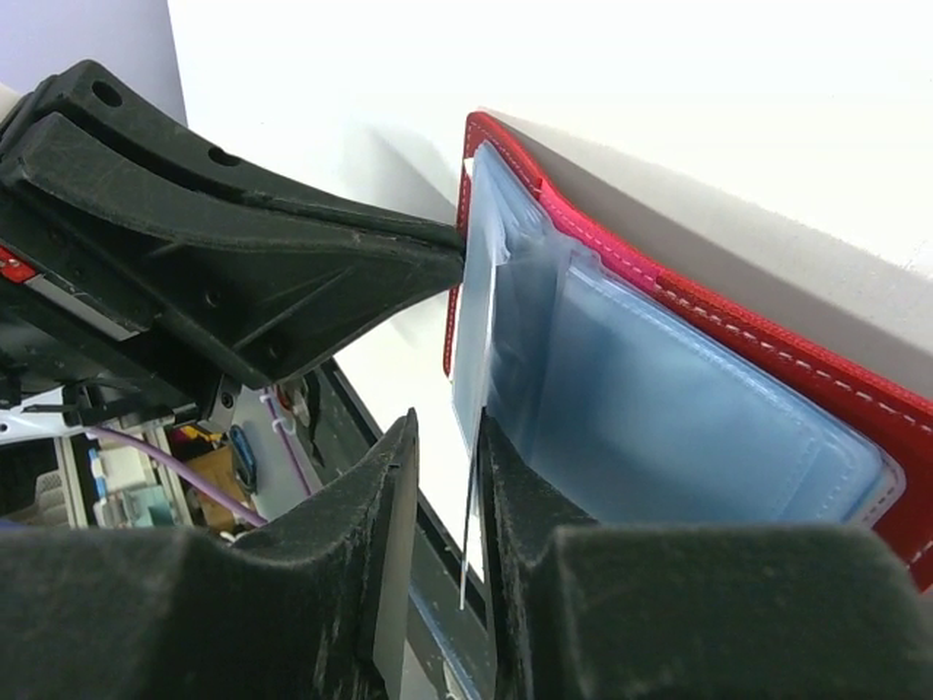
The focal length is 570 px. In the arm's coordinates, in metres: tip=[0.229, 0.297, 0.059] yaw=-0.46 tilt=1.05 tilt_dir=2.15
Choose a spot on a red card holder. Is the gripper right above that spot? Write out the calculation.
Red card holder: pixel (889, 414)
Where the gripper would land: (556, 390)
Offset right in the picture ≈ 0.080 m
Offset up in the picture ≈ 0.028 m, ignoring height (the point only appears below the landing spot because of the viewpoint)
Picture right, in the arm's axes = (cos(yaw), sin(yaw)) = (cos(-0.46), sin(-0.46)) = (0.896, -0.444)
Picture up, in the arm's axes = (-sin(yaw), cos(yaw)) = (0.444, 0.896)
Move = offset right × picture right + offset up × picture up = 0.080 × (0.896, -0.444) + 0.028 × (0.444, 0.896) = (0.084, -0.010) m
Goal = tip + move = (0.229, 0.297) + (0.084, -0.010) = (0.313, 0.287) m
Length of the move = √(0.084² + (-0.010)²) = 0.085 m
Lined up (within 0.02 m)? 0.085 ≥ 0.02, so no
